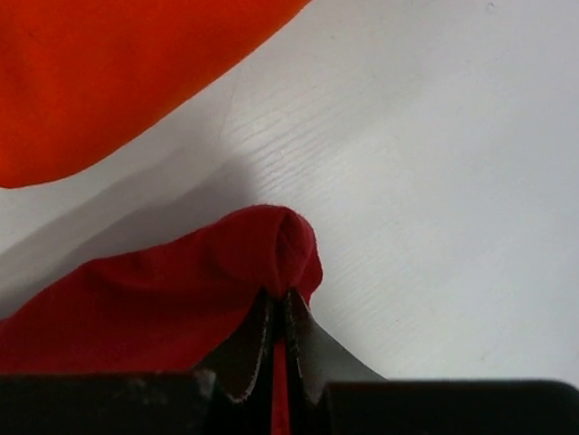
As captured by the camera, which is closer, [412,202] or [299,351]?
[299,351]

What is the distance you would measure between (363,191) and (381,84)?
4.7 cm

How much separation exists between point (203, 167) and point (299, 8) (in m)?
0.08

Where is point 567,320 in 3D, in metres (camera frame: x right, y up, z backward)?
(0.180, -0.067, -0.286)

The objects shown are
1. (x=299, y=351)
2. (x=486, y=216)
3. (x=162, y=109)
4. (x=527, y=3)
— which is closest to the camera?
(x=299, y=351)

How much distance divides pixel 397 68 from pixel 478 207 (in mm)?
87

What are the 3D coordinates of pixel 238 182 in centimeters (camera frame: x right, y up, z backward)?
(-2.1, 1.4, -18.4)

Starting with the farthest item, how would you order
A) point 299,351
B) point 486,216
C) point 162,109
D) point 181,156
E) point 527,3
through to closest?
point 486,216
point 527,3
point 181,156
point 162,109
point 299,351

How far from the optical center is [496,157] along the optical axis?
0.22 m

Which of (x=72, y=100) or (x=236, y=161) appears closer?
(x=72, y=100)

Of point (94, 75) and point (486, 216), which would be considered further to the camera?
point (486, 216)

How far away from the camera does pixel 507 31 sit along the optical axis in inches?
7.94

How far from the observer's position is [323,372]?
0.256 feet

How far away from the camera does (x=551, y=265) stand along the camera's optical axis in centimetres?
26.3

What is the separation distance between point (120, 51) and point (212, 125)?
0.07 metres

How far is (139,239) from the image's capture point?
0.18 metres

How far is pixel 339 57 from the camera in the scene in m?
0.18

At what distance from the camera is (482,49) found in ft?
0.66

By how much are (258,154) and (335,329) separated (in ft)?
0.33

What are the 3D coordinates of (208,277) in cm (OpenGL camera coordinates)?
(-3.0, -2.2, -16.7)

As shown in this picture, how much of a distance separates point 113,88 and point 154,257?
0.272 ft

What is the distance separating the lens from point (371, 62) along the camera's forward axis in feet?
0.61

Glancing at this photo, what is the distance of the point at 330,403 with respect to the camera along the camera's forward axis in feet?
0.12
